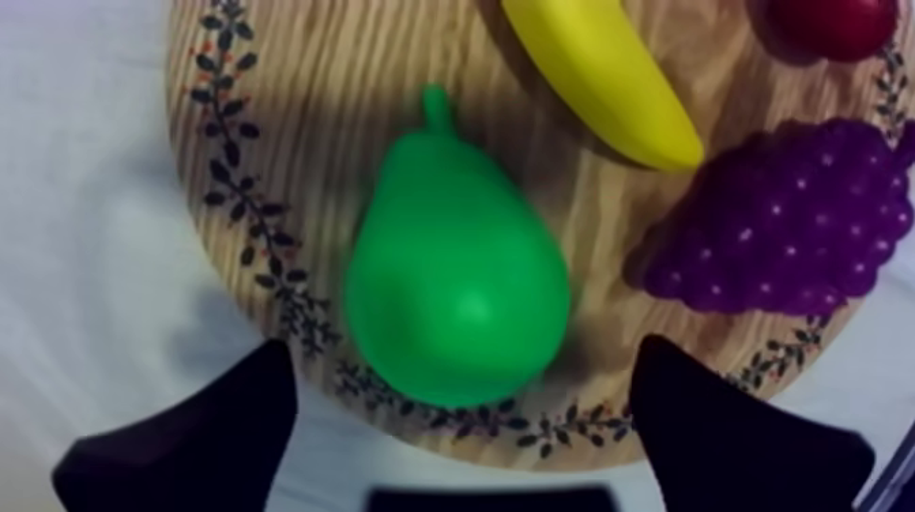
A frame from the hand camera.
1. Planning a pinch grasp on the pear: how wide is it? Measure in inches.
Probably around 2.6in.
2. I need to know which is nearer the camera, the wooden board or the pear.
The nearer one is the pear.
